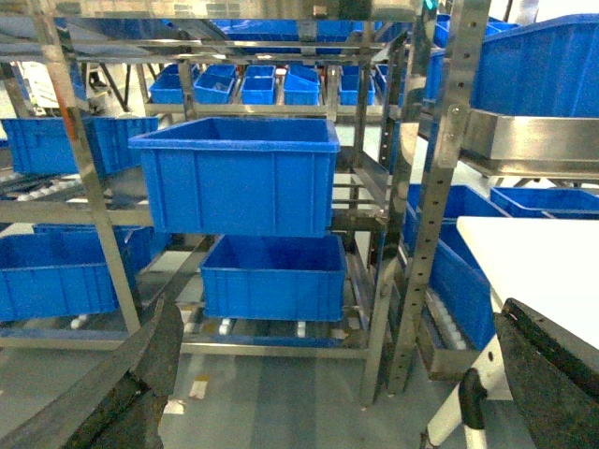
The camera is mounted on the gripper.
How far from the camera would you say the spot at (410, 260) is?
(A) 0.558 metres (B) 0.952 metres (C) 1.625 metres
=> B
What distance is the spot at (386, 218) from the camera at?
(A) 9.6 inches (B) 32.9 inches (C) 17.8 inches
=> B
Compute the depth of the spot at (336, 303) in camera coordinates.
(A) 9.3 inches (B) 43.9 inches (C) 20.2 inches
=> B
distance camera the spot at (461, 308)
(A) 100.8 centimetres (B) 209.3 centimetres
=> A
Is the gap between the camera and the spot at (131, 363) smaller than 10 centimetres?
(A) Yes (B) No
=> A
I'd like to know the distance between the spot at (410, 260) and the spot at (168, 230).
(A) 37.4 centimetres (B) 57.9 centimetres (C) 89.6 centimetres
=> B
